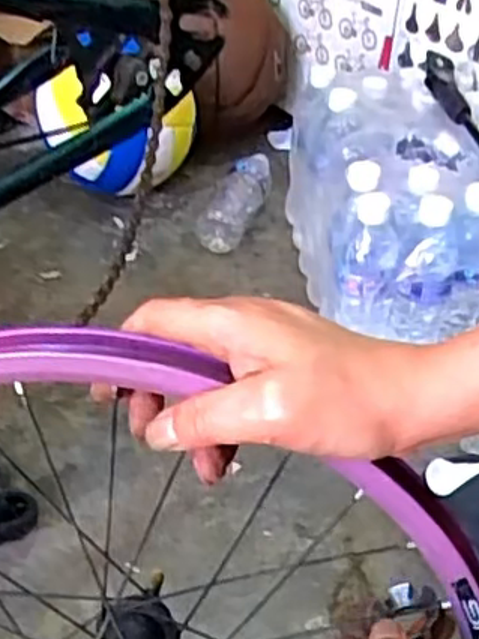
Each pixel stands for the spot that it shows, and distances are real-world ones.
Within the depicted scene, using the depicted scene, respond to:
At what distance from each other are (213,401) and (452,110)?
767 mm

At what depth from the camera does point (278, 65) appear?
4.372 feet

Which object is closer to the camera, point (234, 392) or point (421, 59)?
point (234, 392)

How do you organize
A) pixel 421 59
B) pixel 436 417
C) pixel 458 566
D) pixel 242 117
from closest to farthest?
1. pixel 436 417
2. pixel 458 566
3. pixel 421 59
4. pixel 242 117

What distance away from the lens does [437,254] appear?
2.925 ft

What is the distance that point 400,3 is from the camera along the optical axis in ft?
3.977

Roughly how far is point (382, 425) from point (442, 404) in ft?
0.086

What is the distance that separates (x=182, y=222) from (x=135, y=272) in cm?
15.9

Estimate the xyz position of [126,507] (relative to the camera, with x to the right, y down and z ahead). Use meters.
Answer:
(-0.105, 0.176, 0.804)

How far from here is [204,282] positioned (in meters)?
1.129

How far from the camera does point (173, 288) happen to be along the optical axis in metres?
1.119

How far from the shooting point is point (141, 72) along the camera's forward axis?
2.503ft

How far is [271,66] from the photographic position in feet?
4.323

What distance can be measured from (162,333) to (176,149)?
84.2 cm

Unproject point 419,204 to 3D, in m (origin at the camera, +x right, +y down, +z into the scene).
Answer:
(0.183, -0.114, 0.892)

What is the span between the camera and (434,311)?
96.0 centimetres

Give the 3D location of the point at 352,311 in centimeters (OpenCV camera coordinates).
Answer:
(12.2, -0.8, 94.0)

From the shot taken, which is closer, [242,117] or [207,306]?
[207,306]

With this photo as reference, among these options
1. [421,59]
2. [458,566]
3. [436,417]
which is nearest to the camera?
[436,417]

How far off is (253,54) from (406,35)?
0.213m

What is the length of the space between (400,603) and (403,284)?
1.663 ft

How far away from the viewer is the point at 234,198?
1214mm
